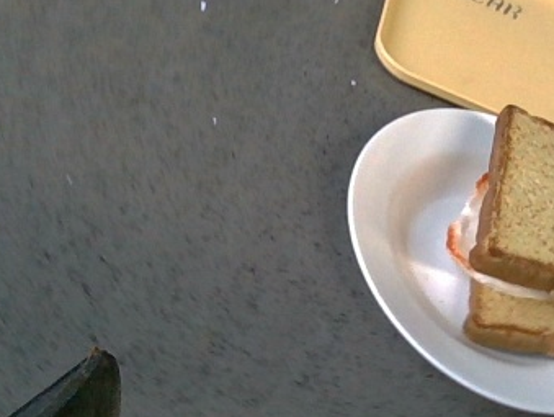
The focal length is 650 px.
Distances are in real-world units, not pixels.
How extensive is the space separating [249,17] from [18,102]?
0.171 metres

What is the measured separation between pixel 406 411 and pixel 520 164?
0.471 feet

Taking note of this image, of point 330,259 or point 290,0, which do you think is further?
point 290,0

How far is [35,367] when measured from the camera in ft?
0.917

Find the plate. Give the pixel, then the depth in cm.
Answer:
(407, 219), 37.9 cm

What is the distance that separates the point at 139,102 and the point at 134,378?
167 millimetres

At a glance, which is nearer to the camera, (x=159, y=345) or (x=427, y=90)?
(x=159, y=345)

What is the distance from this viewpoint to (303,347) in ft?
1.043

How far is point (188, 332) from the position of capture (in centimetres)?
30.8

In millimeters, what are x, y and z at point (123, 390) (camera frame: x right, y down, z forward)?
(-66, 79, 284)

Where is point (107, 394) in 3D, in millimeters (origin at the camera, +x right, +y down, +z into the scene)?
(-25, 27, 96)

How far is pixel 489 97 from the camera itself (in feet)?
1.564

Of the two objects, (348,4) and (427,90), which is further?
(348,4)

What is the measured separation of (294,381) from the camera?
30.6 cm

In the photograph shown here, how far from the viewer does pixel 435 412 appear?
1.033 ft

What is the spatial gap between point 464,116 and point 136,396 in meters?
0.259

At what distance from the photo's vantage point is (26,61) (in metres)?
0.378

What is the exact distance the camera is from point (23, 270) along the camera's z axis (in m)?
0.304
